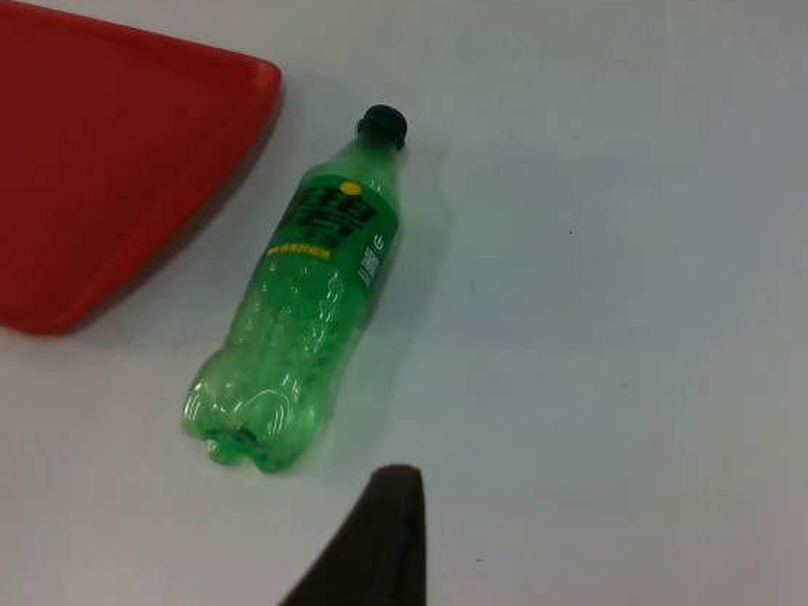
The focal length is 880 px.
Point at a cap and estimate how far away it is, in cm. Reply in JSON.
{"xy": [382, 122], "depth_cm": 54.4}
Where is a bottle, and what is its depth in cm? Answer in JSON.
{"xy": [259, 398], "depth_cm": 40.5}
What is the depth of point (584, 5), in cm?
68.8
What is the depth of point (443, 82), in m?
0.631
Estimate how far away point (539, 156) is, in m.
0.576
